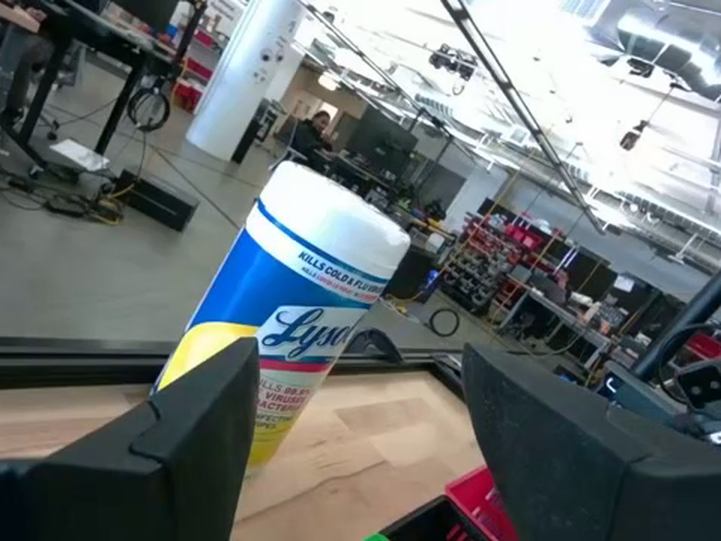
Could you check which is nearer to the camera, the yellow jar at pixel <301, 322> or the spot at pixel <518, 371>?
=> spot at pixel <518, 371>
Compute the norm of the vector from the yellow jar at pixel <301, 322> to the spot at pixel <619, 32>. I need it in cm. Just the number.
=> 388.0
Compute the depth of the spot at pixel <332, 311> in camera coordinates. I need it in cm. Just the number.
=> 29.9
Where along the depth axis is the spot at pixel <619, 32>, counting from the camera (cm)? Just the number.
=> 336.6
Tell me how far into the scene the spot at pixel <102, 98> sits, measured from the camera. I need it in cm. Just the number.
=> 349.9
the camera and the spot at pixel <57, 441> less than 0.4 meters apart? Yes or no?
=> yes
